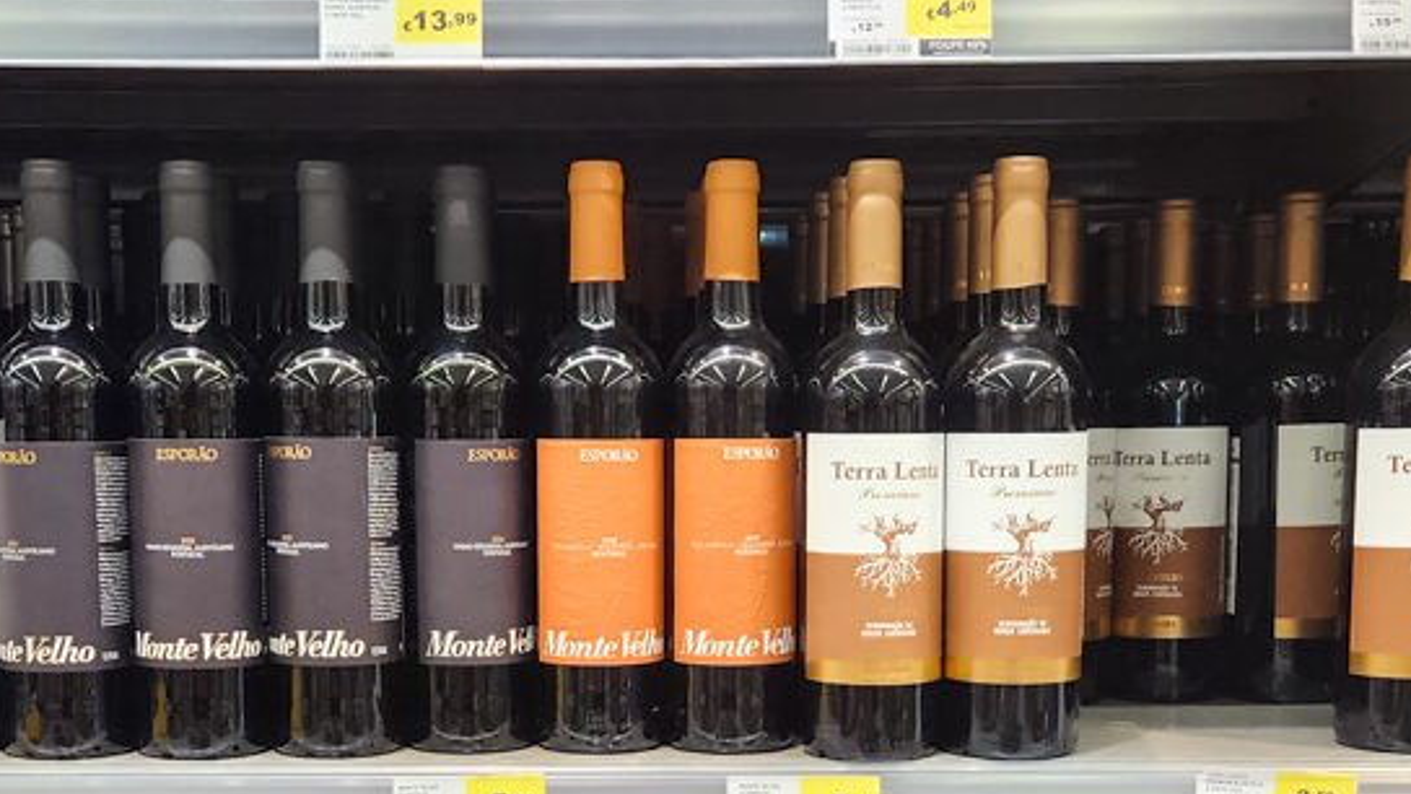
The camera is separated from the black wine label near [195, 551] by 1.28 metres.
